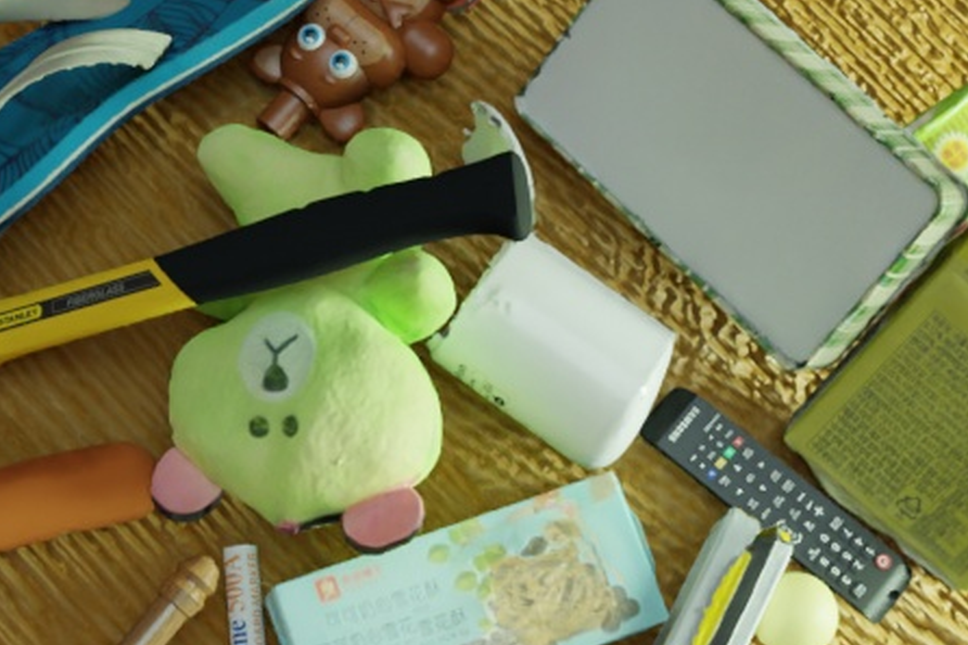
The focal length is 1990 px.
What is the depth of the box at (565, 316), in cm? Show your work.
Endpoints: (462, 147), (658, 397)
Actual size: about 15.2 cm
Apparent size = sqrt((658 - 462)^2 + (397 - 147)^2) = 318 px
Depth = focal length * actual size / apparent size = 1990 * 15.2 / 318 = 95.1 cm
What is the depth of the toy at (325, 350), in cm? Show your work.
Endpoints: (284, 142), (287, 534)
Actual size: about 18.2 cm
Apparent size = sqrt((287 - 284)^2 + (534 - 142)^2) = 392 px
Depth = focal length * actual size / apparent size = 1990 * 18.2 / 392 = 92.4 cm
